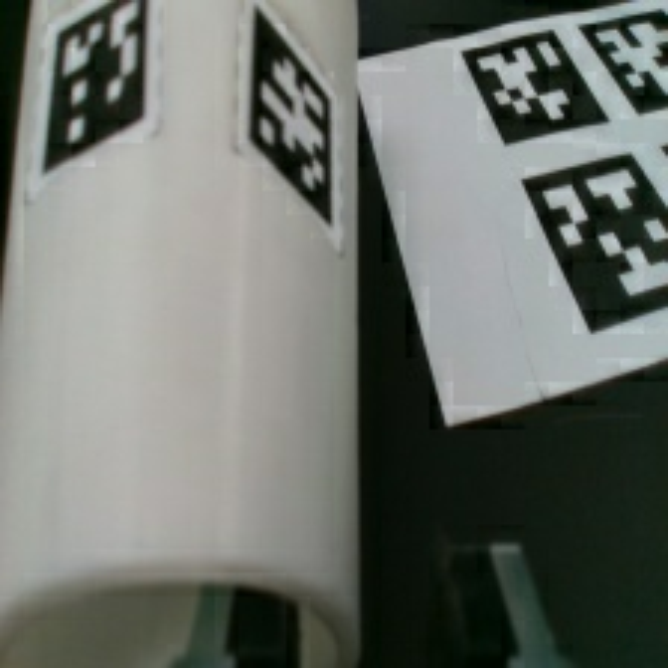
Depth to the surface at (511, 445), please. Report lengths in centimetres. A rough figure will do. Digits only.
14
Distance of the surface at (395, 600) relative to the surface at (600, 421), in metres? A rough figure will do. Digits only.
0.07
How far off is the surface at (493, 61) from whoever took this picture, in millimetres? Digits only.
227
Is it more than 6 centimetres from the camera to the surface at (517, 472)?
yes
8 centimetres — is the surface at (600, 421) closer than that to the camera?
no
